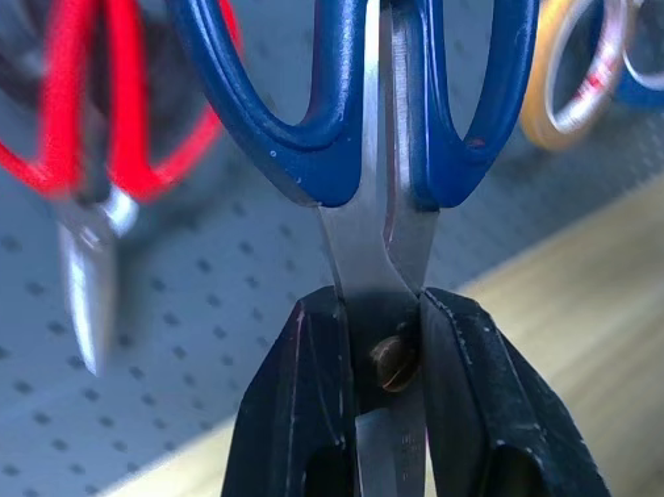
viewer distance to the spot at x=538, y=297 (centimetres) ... 40
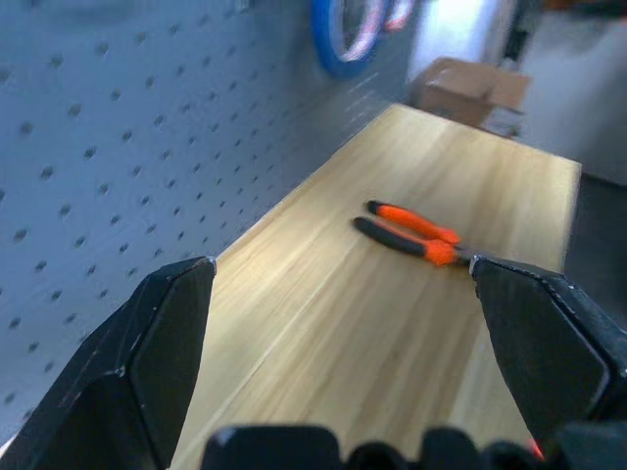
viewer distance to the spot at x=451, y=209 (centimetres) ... 45
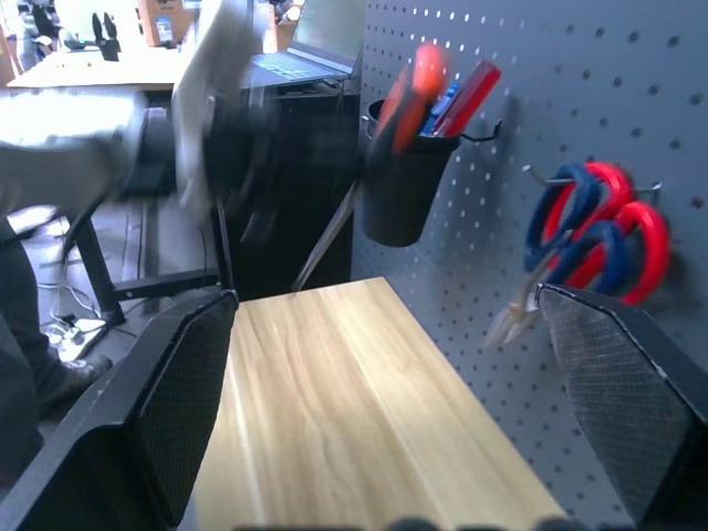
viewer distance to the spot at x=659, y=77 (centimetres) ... 23
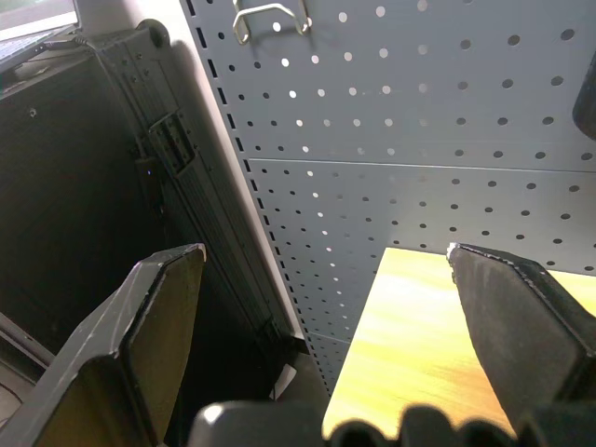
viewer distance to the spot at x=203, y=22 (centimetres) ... 31
